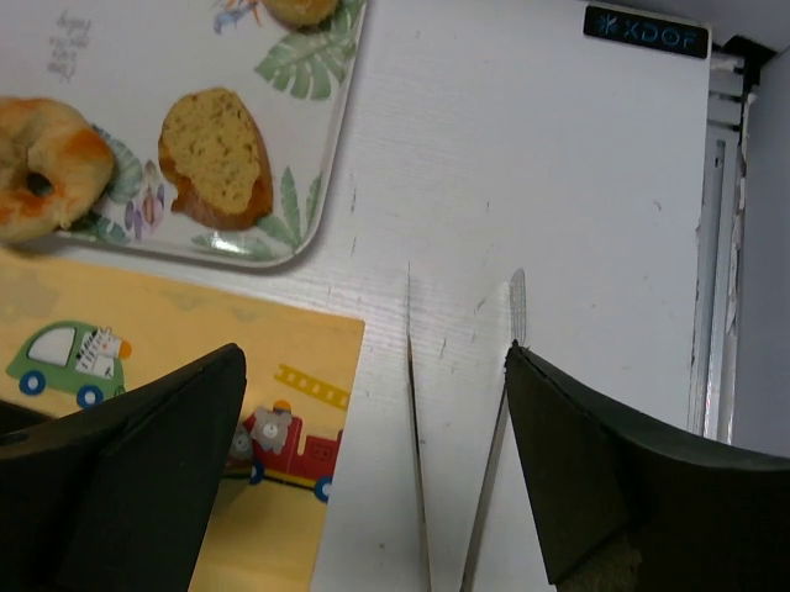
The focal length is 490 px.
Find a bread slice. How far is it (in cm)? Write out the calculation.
Pixel: (219, 157)
Edge pixels: (195, 92), (232, 229)
Span in pixels = √((232 - 195)² + (229 - 92)²) = 142 px
Physical span ≈ 10.8 cm
Depth = focal length · physical span / span in pixels = 490 · 10.8 / 142 = 37.3 cm
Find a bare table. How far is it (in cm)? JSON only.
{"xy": [554, 185], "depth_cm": 39.1}
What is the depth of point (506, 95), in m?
0.405
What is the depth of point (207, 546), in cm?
32.7
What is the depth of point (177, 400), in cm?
10.4
